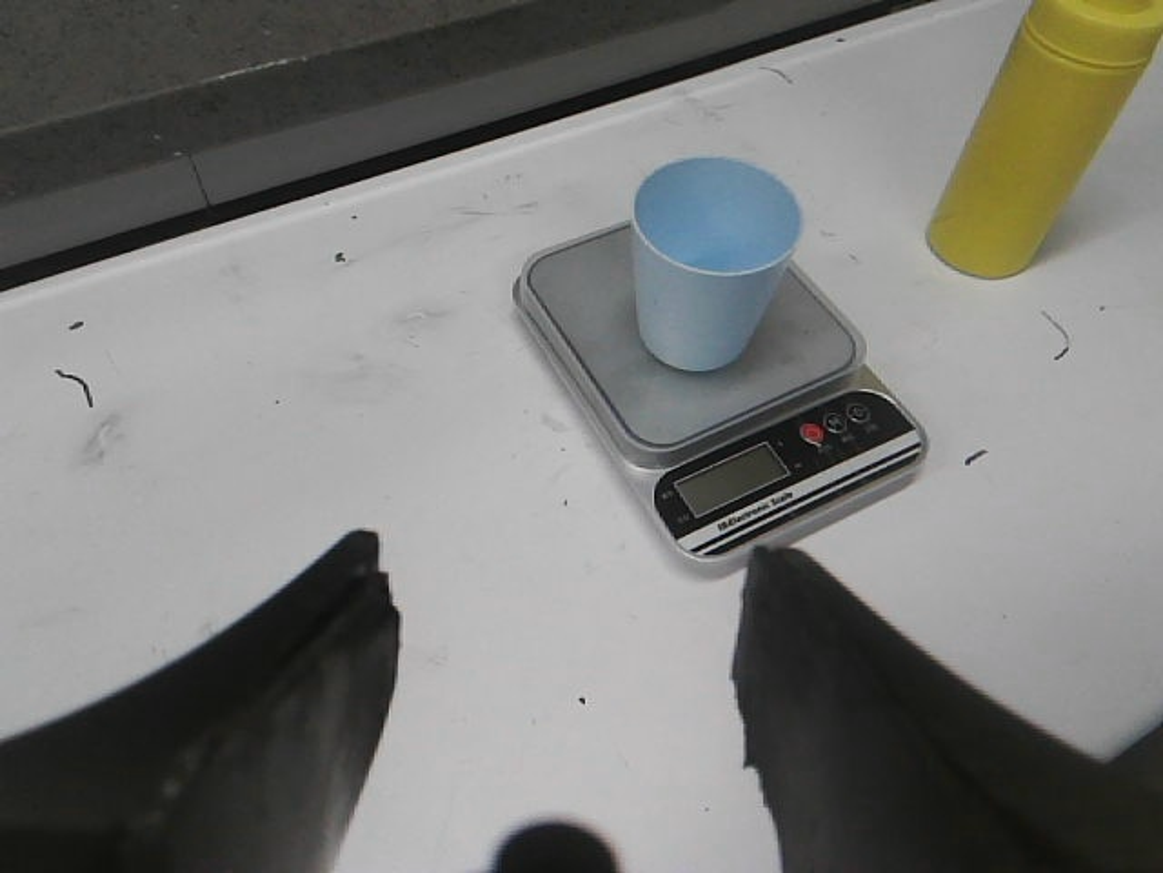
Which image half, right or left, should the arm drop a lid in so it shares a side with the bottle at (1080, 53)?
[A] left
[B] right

[B]

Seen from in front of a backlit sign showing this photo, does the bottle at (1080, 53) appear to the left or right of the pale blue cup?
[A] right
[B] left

[A]

